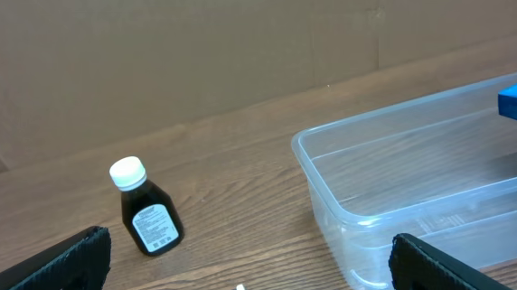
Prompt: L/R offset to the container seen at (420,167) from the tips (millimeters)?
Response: 203 mm to the right

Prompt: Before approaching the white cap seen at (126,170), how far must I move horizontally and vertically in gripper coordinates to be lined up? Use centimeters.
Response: 11.6 cm to the left, then 7.5 cm down

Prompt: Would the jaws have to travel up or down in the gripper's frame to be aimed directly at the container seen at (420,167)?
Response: Down

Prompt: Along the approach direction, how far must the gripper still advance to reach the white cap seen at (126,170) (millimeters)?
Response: Roughly 164 mm

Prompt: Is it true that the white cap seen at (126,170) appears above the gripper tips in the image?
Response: Yes

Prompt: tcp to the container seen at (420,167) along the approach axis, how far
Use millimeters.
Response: Roughly 227 mm

